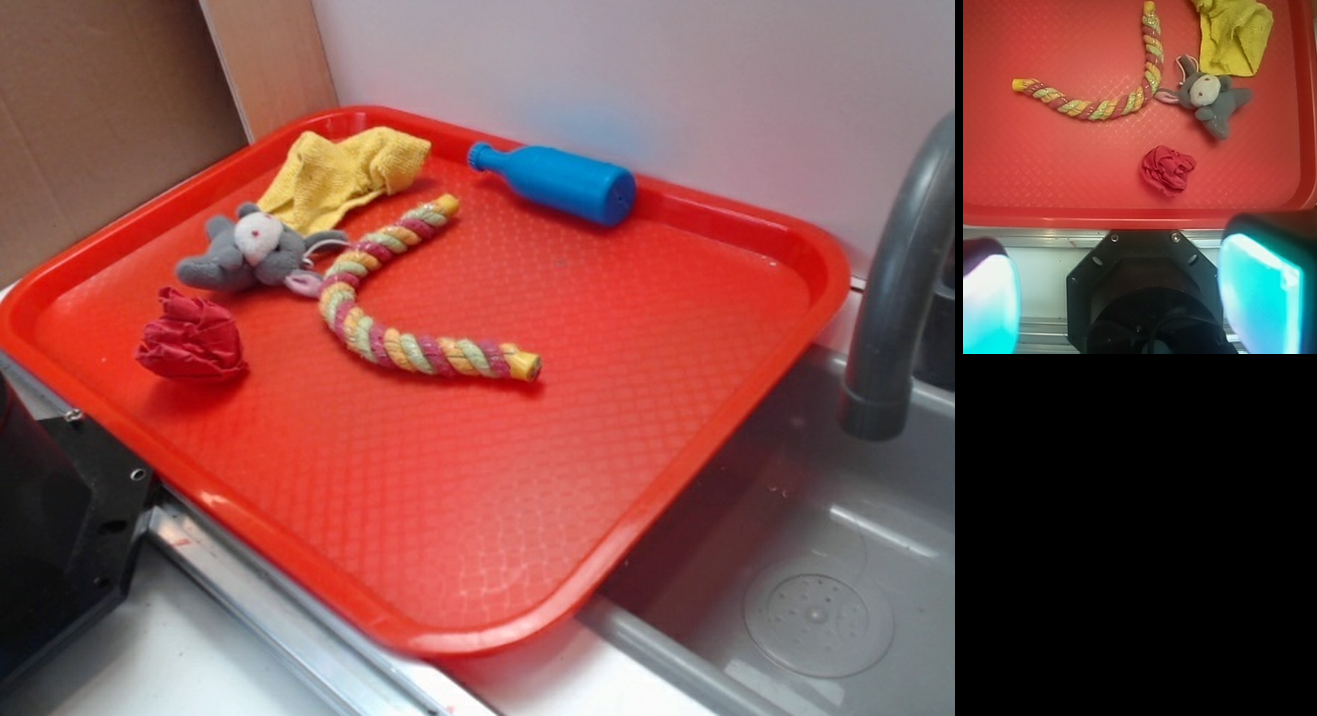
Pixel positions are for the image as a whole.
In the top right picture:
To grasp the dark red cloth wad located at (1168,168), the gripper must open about 45 millimetres.
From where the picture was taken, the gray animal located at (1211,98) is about 255 millimetres away.
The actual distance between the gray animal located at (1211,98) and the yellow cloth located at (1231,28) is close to 71 millimetres.
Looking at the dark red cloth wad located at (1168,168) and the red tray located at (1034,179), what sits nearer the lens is the dark red cloth wad.
